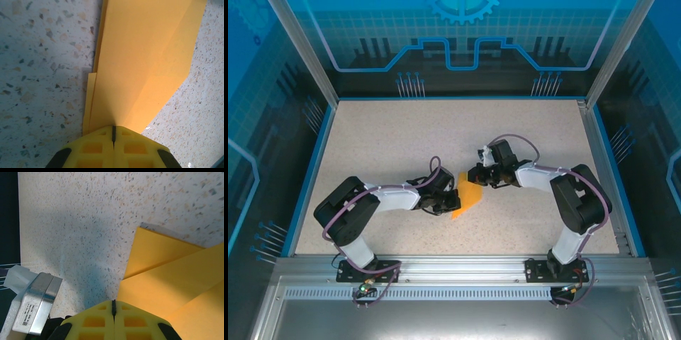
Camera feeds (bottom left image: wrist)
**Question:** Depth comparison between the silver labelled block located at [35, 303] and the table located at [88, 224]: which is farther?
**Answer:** The table

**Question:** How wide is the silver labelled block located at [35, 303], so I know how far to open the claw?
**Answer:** 2.4 centimetres

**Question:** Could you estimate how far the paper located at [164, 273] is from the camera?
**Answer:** 11.8 centimetres

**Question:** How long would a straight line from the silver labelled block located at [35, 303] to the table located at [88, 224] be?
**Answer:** 12.4 centimetres

